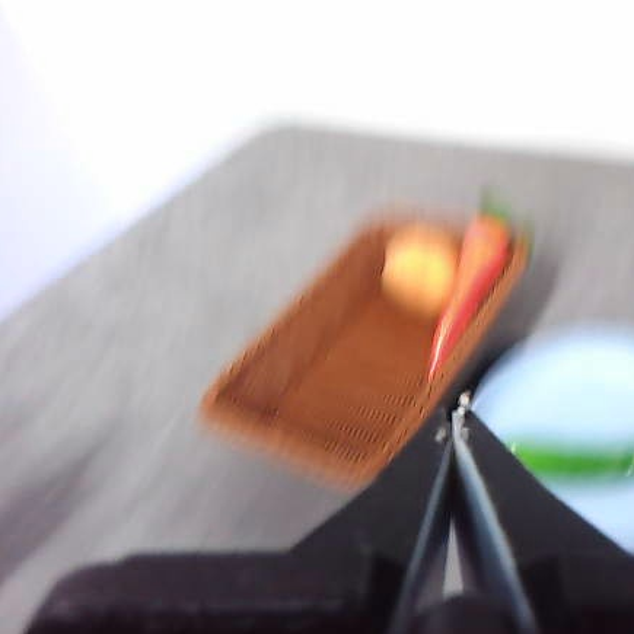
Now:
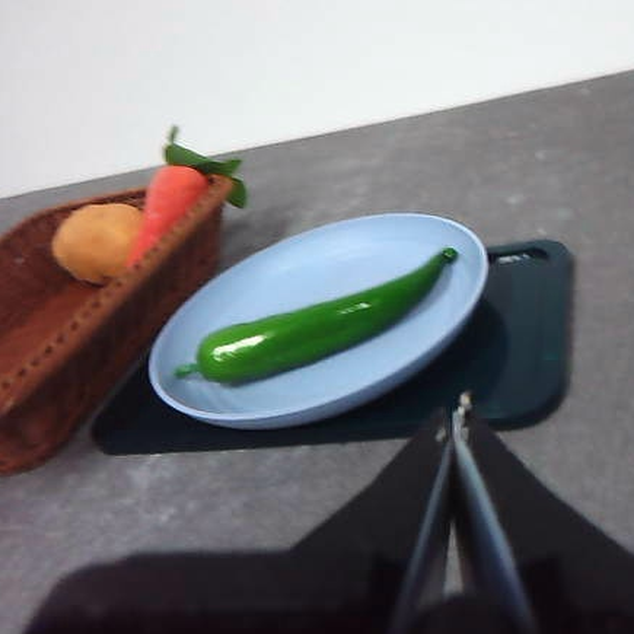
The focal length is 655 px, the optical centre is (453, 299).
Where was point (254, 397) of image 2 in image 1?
hidden
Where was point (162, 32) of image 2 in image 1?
[483, 38]
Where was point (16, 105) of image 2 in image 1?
[344, 61]
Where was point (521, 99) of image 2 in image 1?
out of view
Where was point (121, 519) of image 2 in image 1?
hidden
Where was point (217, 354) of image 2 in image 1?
hidden
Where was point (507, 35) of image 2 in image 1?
out of view
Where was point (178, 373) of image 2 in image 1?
hidden
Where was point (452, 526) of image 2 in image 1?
on the gripper
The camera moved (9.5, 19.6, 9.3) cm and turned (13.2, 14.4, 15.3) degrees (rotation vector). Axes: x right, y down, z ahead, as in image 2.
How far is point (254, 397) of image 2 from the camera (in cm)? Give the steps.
Same point in image 1: hidden, so can't triangulate
Estimated depth ≈ 35.1 cm
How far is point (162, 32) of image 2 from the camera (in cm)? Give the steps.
Same point in image 1: (483, 38)
Lens distortion: small
Corrected for the turn = (483, 38) rotated by (-13.2, -14.4, -15.3) degrees = (272, 217)
Disparity in y = 217 - 32 = 185 px
Pixels from centre = 217 - 299 = -82 px
Depth = (focal length * move down - pixels from centre * move ahead) / disparity = (655 * 19.6 - (-82) * 9.3) / 185 = (12838 - (-762.6)) / 185 = 13600.6 / 185 = 73.5 cm
